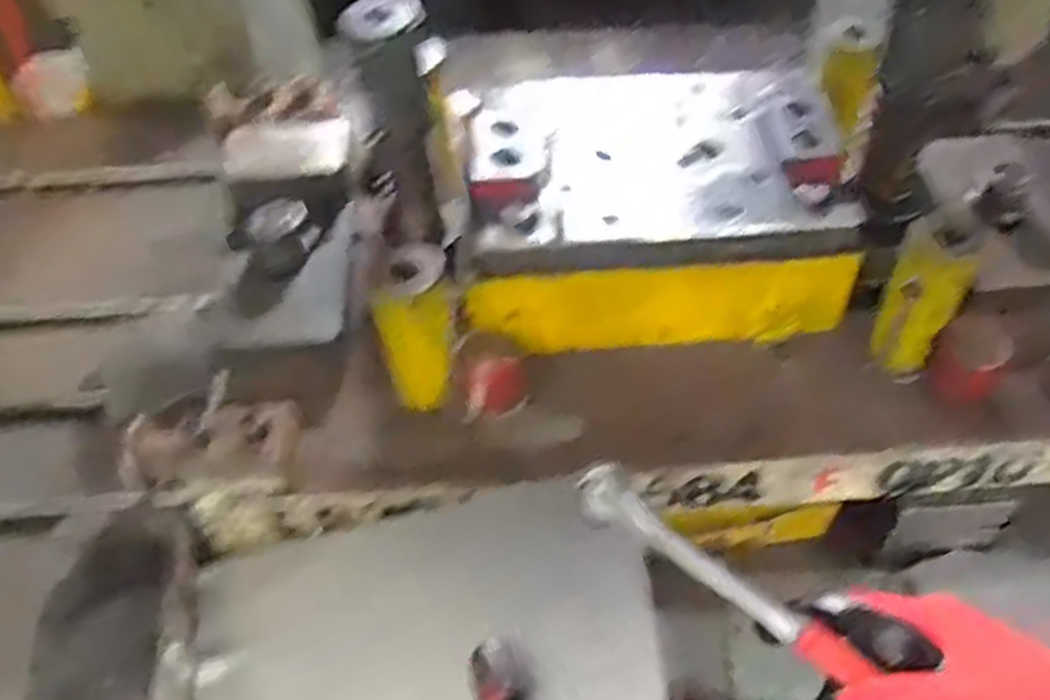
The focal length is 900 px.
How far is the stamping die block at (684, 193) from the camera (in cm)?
57.6
